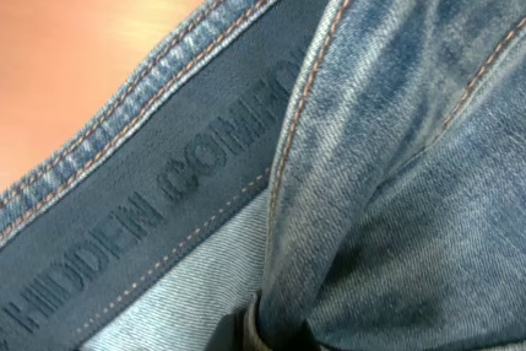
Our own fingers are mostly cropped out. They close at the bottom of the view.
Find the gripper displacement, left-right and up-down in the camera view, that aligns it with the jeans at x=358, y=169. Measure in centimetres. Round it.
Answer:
right 2 and up 4
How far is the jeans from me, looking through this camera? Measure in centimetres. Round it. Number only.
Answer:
9
